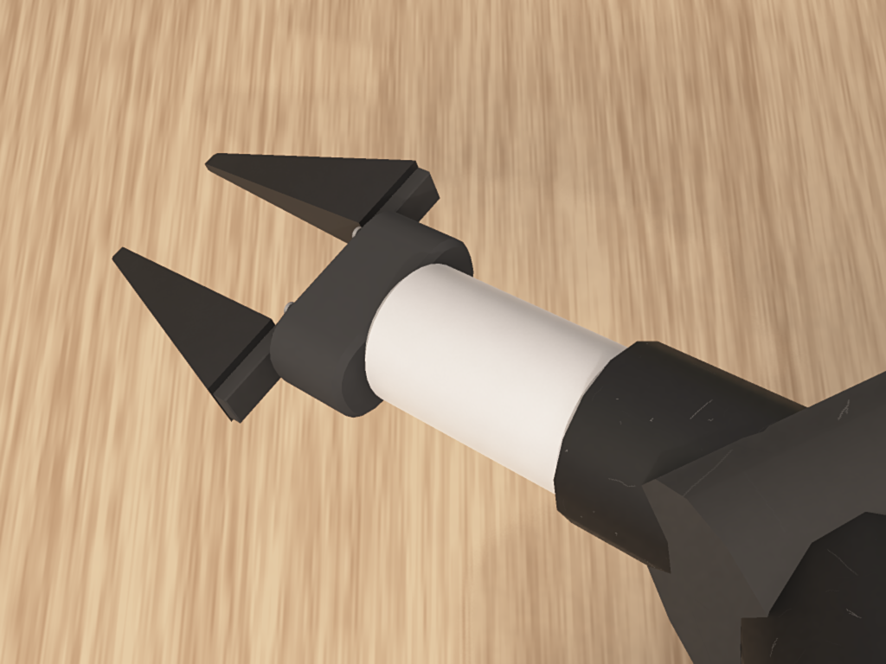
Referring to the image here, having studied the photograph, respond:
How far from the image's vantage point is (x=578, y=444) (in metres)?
0.33

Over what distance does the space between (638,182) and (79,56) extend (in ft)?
0.96

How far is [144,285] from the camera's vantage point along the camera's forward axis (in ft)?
1.42

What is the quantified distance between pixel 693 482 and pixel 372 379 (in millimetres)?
118

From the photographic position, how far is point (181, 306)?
41.8 cm

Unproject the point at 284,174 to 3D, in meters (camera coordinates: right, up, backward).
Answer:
(-0.056, 0.055, -0.444)

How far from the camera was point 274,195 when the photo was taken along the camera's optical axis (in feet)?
1.46

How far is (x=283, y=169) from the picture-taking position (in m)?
0.45

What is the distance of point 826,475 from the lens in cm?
28.5

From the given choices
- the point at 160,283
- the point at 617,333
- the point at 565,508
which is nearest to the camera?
the point at 565,508

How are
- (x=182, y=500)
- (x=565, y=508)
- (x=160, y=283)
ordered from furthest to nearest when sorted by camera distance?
1. (x=182, y=500)
2. (x=160, y=283)
3. (x=565, y=508)

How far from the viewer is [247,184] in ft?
1.49

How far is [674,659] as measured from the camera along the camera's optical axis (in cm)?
51.7

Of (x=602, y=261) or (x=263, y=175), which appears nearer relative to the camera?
(x=263, y=175)

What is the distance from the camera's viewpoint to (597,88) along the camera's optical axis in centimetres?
64.2

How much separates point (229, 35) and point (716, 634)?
0.45 metres

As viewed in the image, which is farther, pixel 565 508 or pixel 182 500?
pixel 182 500

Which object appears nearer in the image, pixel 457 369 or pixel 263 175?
pixel 457 369

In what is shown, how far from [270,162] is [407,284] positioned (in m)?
0.10

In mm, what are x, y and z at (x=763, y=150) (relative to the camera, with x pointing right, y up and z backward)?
(159, 90, -627)

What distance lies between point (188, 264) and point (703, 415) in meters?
0.34

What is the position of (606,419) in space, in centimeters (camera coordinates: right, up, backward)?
(4.2, -2.2, -32.3)

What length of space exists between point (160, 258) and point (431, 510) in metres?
0.18
